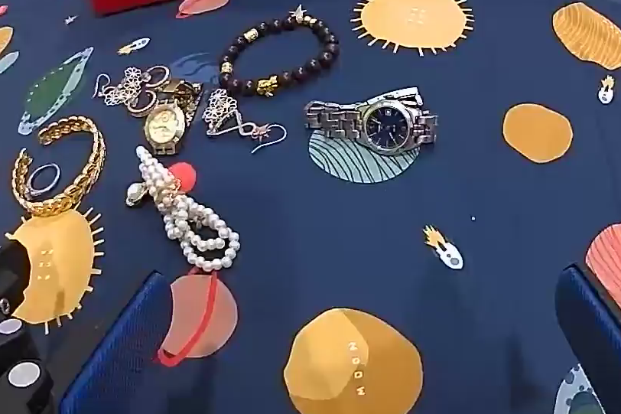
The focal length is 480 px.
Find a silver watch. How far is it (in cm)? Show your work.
Pixel: (390, 125)
Endpoints: (322, 132), (436, 116)
Size in pixels = sqrt((436 - 322)^2 + (132 - 116)^2) = 115 px
Real size ≈ 5.2 cm
Distance = focal length * real size / size in pixels = 480 * 5.2 / 115 = 21.7 cm
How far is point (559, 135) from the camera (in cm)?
20.8
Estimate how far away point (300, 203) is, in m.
0.19
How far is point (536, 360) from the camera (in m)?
0.14
